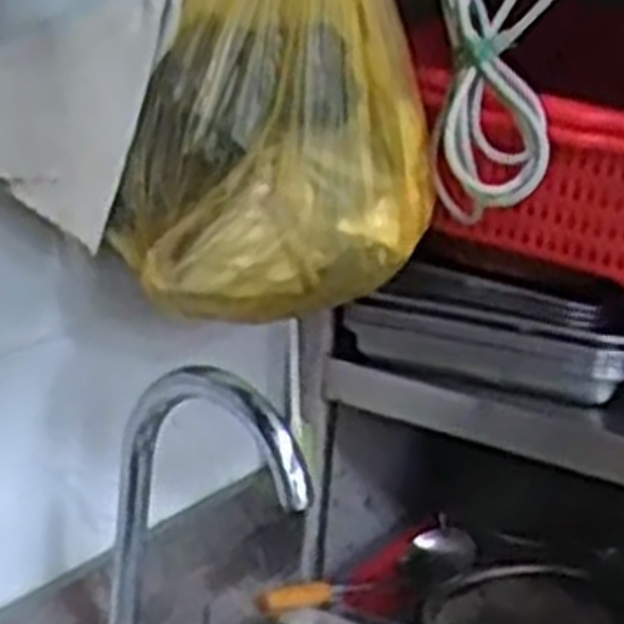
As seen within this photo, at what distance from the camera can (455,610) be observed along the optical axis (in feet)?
5.10

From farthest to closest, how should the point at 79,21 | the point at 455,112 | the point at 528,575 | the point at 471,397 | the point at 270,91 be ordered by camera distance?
the point at 528,575 > the point at 471,397 > the point at 455,112 > the point at 270,91 > the point at 79,21

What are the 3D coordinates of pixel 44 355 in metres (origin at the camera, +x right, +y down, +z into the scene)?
(-0.211, 0.035, 1.044)

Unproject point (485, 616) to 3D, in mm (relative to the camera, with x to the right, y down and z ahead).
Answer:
(206, 361, 1551)

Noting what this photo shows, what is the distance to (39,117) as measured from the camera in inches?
34.09

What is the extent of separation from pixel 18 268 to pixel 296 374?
416 millimetres

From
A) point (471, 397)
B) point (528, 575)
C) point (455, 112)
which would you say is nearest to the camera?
point (455, 112)

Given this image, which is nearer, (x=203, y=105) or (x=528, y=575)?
(x=203, y=105)

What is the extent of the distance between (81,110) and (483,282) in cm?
49.0

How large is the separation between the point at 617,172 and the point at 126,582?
53.7 centimetres

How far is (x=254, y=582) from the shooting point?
1.30 meters

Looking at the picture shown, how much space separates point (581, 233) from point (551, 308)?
0.269ft

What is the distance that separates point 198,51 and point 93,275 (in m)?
0.20

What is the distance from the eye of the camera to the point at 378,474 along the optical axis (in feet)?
5.16

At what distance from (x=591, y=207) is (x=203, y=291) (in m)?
0.39

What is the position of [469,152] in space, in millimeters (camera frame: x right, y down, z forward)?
(134, -135, 1122)

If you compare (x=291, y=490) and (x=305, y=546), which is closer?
(x=291, y=490)

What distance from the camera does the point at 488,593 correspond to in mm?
1577

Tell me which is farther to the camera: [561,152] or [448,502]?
[448,502]

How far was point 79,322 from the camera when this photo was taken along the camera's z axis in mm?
1057

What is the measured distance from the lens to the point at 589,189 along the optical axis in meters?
1.16

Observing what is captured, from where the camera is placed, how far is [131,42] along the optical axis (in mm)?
943

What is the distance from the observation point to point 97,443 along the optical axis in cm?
111.0
